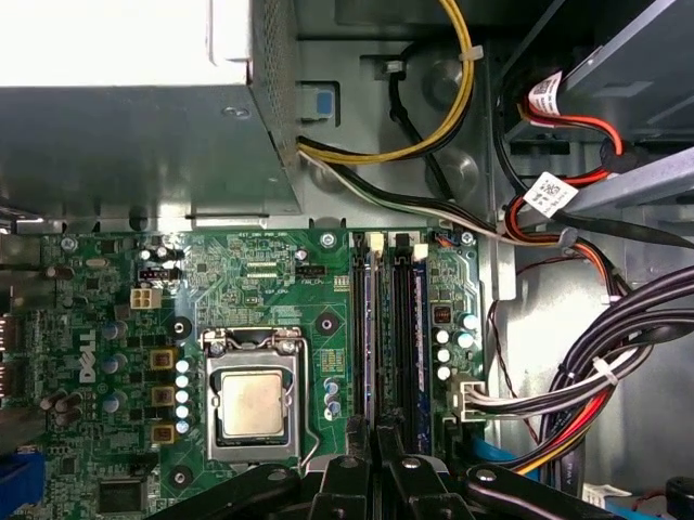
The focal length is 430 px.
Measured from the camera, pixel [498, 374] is 23.3cm away.
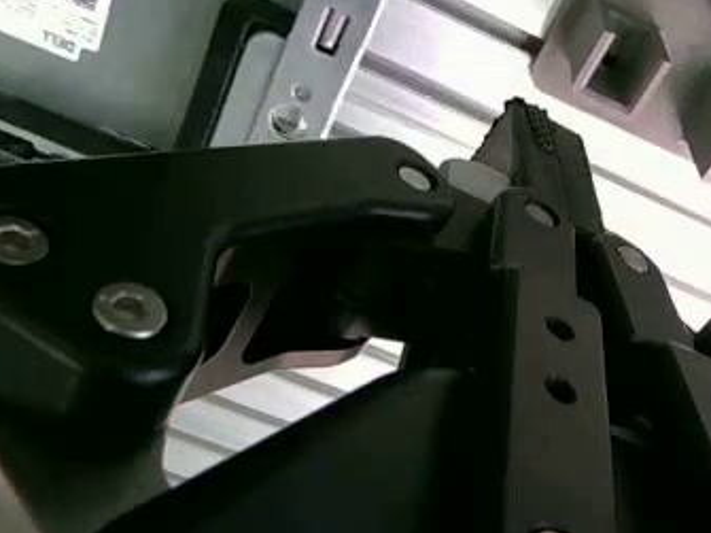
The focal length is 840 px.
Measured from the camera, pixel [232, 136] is 21.6cm away.
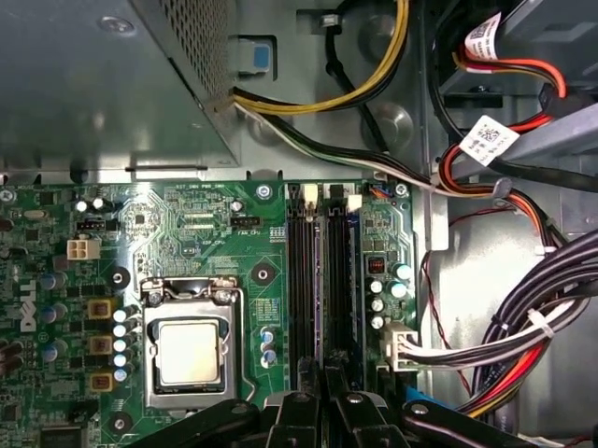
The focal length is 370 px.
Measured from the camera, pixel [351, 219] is 17.9cm away.
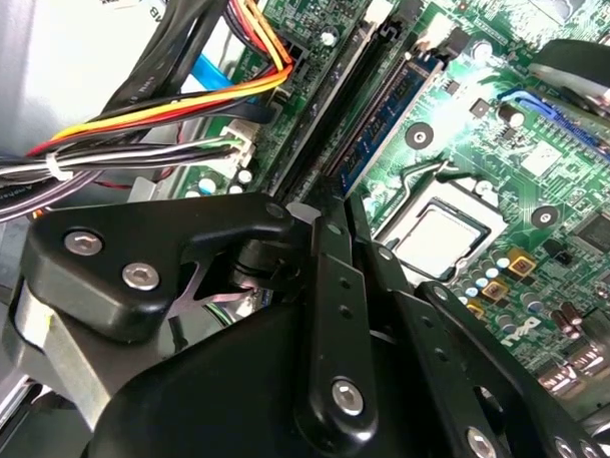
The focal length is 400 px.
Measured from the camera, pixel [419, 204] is 18.2cm away.
